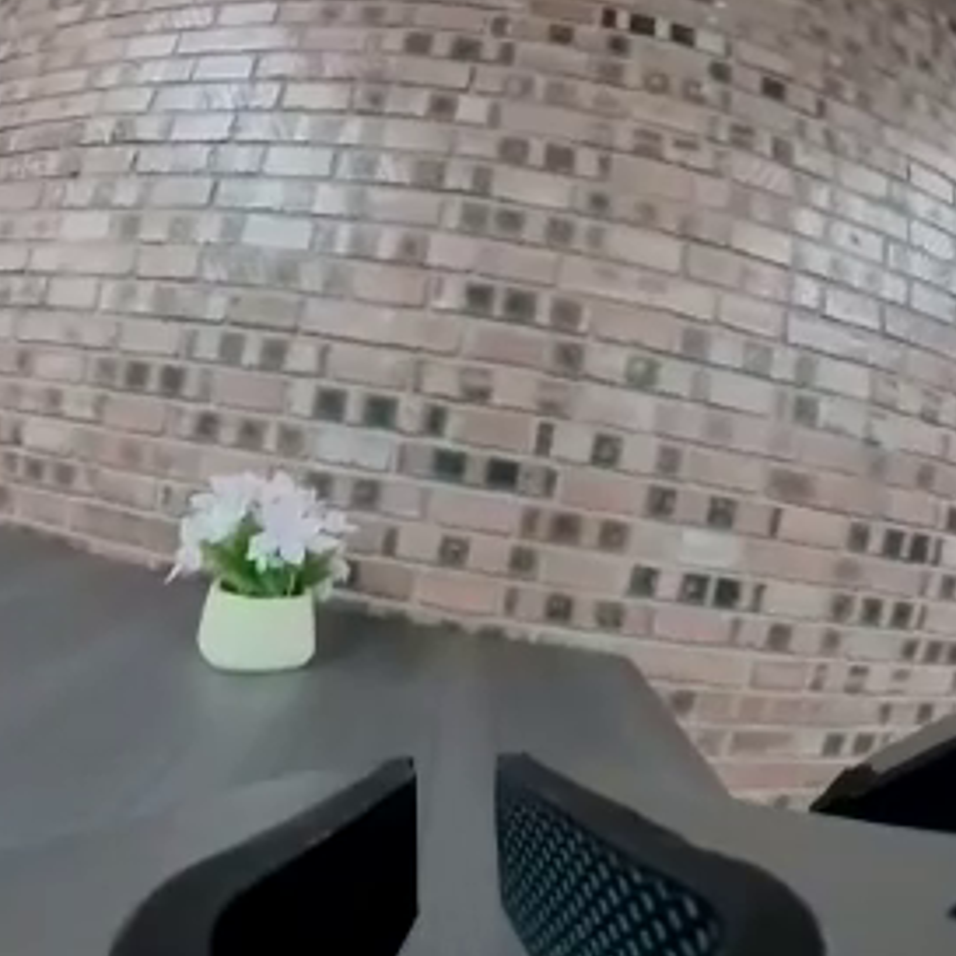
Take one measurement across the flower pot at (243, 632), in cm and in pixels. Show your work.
Physical span ≈ 11.6 cm
Edge pixels: (202, 626), (313, 635)
Apparent span = √((313 - 202)² + (635 - 626)²) = 111 px
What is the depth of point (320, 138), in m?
0.71
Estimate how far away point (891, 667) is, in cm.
75.5
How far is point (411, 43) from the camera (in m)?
0.69
